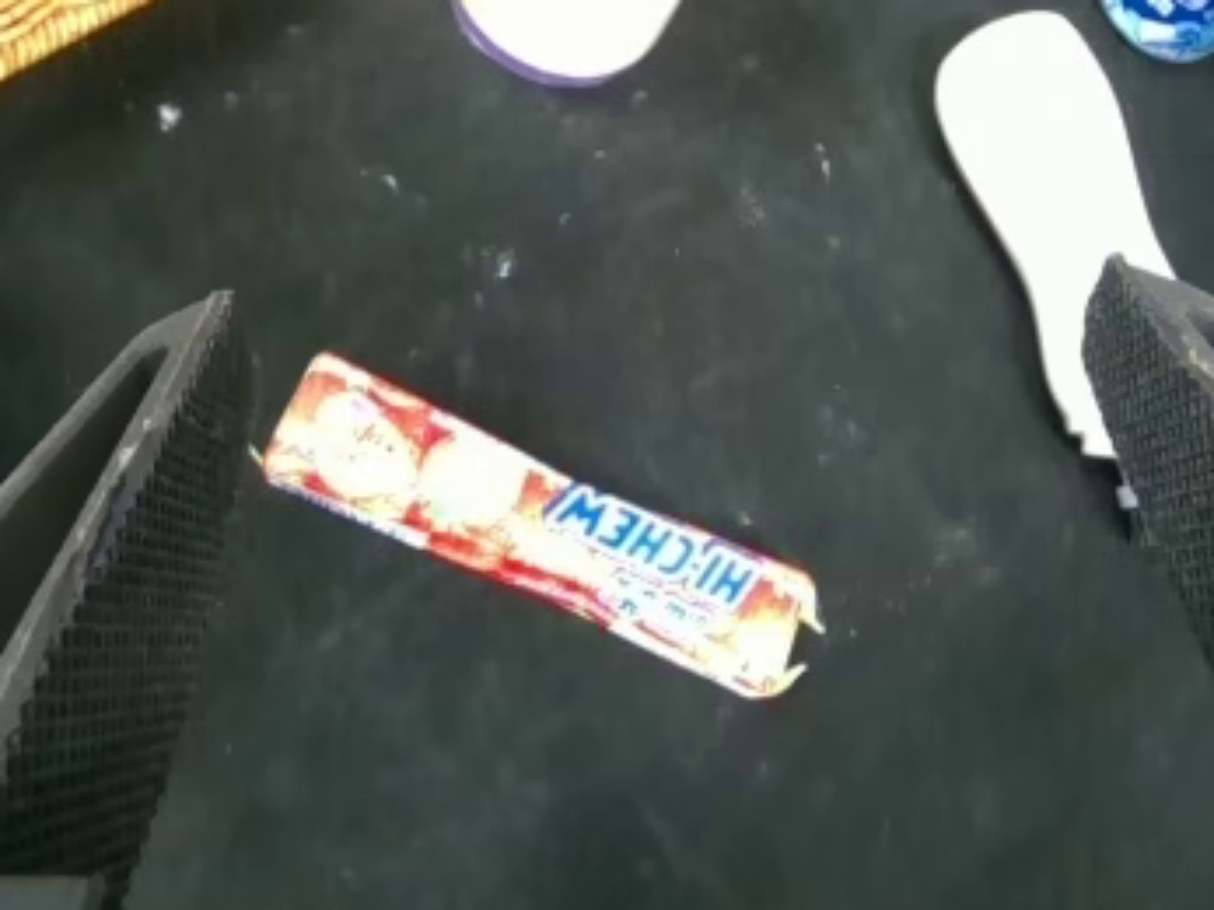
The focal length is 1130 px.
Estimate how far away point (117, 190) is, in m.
0.27
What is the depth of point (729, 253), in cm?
30.4
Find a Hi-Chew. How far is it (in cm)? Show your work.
Pixel: (526, 516)
Edge pixels: (285, 410), (796, 648)
Apparent size = sqrt((796 - 285)**2 + (648 - 410)**2) = 564 px
Physical size ~ 12.6 cm
Depth = focal length * physical size / apparent size = 1130 * 12.6 / 564 = 25.2 cm
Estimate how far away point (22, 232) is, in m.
0.26
